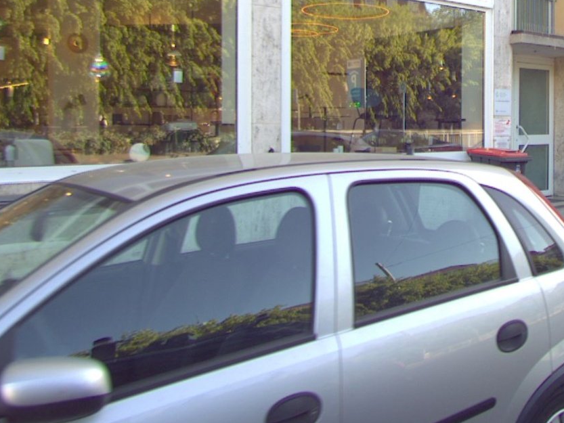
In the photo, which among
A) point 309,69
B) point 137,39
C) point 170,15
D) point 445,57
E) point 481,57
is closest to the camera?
point 481,57

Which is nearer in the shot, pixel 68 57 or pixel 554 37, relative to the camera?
pixel 554 37

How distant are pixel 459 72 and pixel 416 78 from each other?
91 cm

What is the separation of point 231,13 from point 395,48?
4112 millimetres

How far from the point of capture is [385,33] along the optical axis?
1053 centimetres

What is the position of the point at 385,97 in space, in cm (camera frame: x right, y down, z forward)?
(166, -176, 1067)

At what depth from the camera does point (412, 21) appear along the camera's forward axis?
32.6 ft

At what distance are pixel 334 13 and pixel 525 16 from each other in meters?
3.10

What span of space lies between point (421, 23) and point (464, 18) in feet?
3.43

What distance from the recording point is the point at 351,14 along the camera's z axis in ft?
31.5

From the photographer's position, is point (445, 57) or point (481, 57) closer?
point (481, 57)

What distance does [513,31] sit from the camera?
8.57 m

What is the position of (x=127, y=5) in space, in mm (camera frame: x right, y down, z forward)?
(-3395, -4432, 15466)

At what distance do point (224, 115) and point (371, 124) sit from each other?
4.38 meters

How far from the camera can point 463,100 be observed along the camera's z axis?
9.07 metres

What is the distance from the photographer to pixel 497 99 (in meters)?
8.61

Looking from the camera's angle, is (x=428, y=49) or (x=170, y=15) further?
(x=170, y=15)

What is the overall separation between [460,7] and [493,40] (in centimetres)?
86

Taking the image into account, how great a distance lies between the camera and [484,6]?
328 inches

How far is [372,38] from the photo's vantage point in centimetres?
1080

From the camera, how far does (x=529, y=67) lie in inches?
433

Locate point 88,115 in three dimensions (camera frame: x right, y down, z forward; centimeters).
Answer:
(-304, -152, 1144)

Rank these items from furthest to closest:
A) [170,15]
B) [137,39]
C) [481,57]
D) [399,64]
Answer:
1. [137,39]
2. [170,15]
3. [399,64]
4. [481,57]
